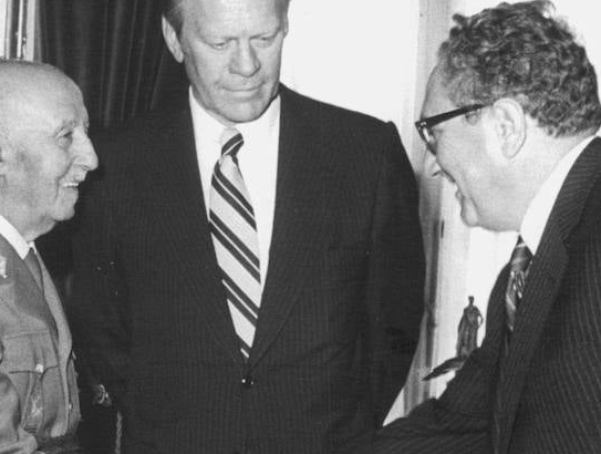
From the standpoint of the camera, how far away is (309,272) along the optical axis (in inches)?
97.4

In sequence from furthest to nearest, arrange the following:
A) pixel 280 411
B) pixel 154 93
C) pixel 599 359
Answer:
1. pixel 154 93
2. pixel 280 411
3. pixel 599 359

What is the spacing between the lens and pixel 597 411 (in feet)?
5.51

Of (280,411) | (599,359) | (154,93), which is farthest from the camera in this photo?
(154,93)

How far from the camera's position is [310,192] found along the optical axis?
2.53 meters

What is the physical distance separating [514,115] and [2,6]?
2336 mm

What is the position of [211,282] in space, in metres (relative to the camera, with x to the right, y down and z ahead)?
(-0.23, 0.15, 2.45)

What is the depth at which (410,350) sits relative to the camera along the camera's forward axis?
2776mm

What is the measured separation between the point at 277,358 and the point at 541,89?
1003 millimetres

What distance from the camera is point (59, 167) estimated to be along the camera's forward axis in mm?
1948

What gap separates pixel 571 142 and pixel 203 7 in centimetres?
108

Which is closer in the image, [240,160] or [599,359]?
[599,359]

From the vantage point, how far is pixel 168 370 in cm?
247

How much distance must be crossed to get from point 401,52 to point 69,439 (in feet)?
8.49

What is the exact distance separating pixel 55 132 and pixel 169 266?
2.09 feet

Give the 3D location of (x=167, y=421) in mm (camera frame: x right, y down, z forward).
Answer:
(-351, 512, 2474)

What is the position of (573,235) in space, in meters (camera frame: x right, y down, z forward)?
(0.49, 0.01, 1.70)

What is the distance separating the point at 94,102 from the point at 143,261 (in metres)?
1.21

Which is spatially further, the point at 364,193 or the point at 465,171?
the point at 364,193

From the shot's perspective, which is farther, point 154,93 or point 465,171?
point 154,93

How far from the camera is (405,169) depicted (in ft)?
8.89

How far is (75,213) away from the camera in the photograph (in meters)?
2.64

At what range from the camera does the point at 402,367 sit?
9.11ft
